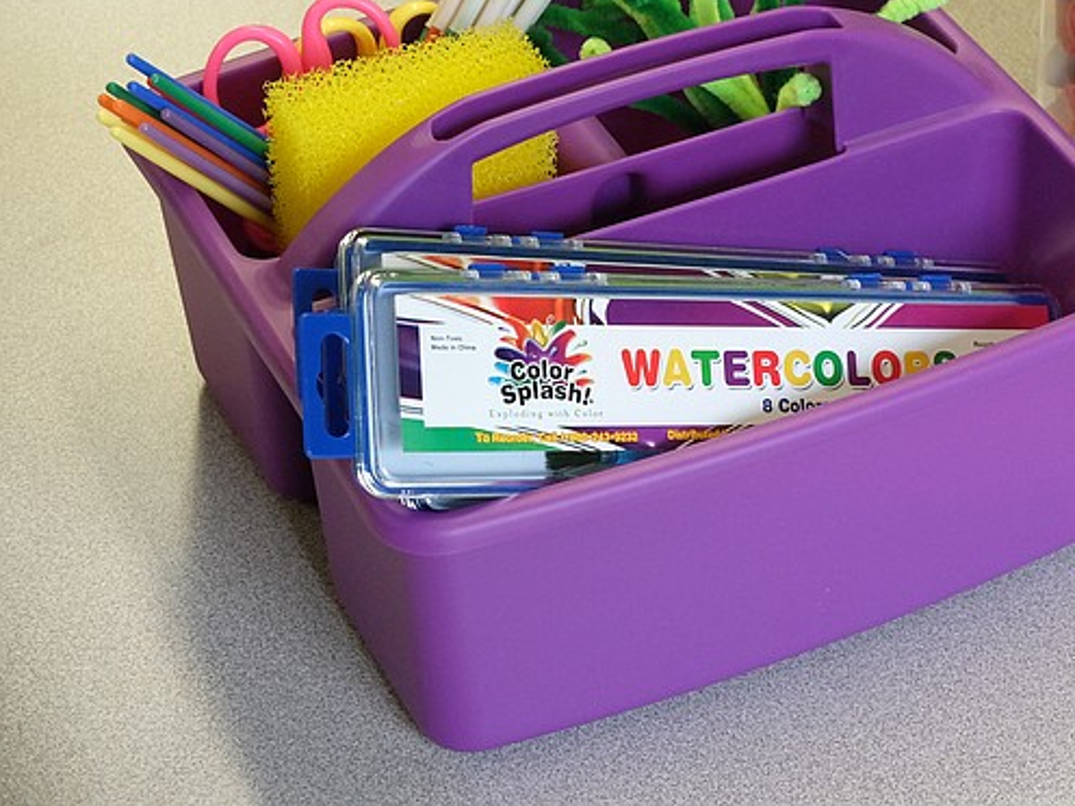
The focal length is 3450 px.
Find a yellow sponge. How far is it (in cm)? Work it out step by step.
Position in the image: (389, 111)
Edge pixels: (269, 150), (545, 68)
Size in pixels = √((545 − 269)² + (150 − 68)²) = 288 px
True size ≈ 8.3 cm
Distance from the camera = focal length × true size / size in pixels = 3450 × 8.3 / 288 = 99.4 cm
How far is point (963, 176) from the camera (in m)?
1.034
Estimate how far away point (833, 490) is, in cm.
94.7
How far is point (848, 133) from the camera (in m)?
1.011
